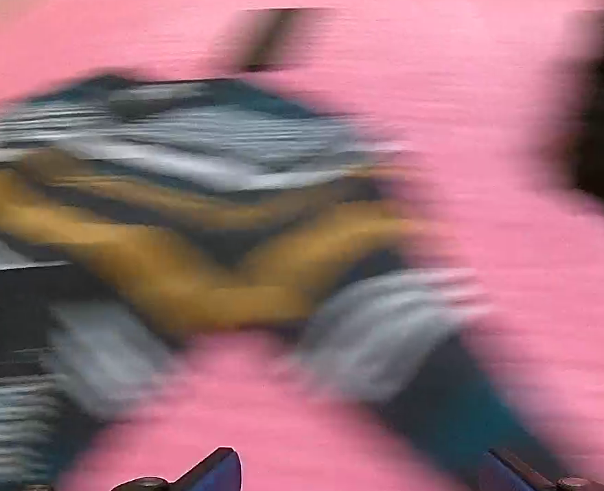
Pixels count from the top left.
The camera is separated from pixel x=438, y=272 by 29 cm.
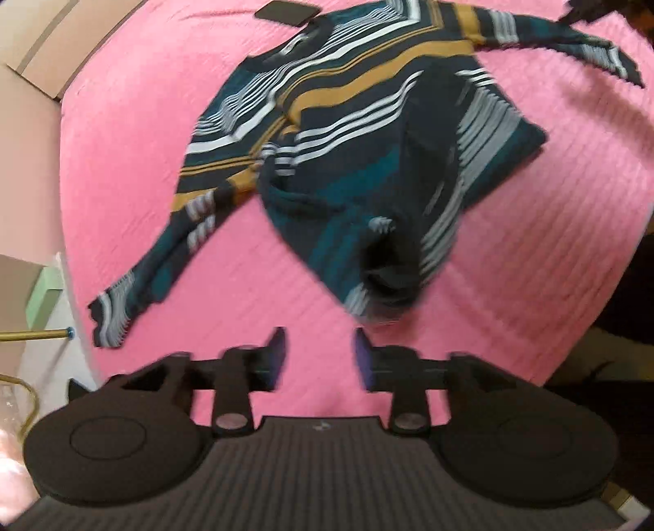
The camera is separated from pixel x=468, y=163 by 29 cm.
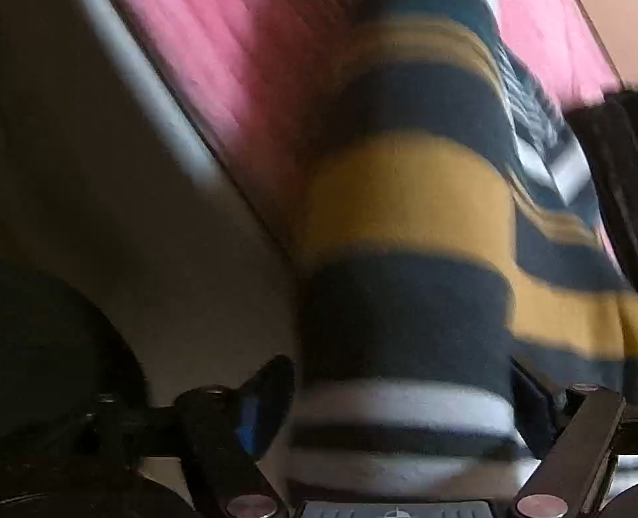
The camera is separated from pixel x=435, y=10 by 14 cm.
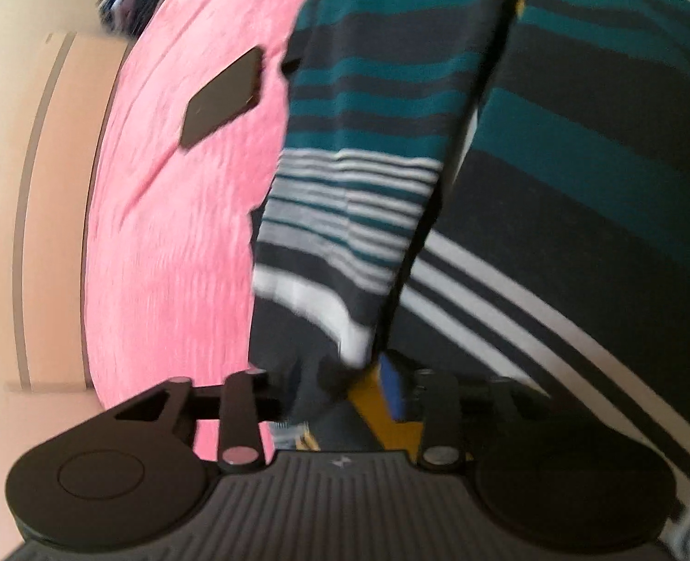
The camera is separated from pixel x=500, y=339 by 12 cm.
